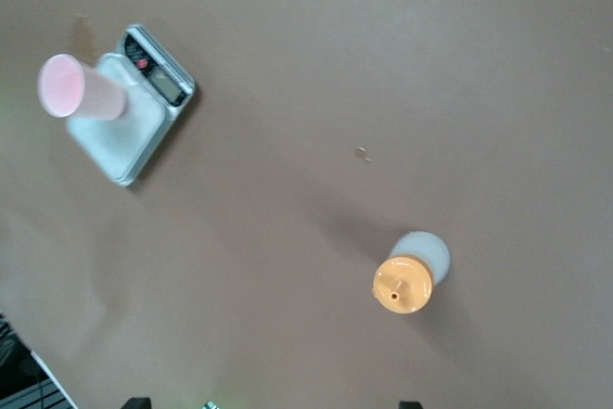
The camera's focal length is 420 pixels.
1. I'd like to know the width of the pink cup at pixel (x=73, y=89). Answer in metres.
About 0.065m
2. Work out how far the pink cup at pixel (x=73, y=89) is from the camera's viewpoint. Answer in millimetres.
About 533mm
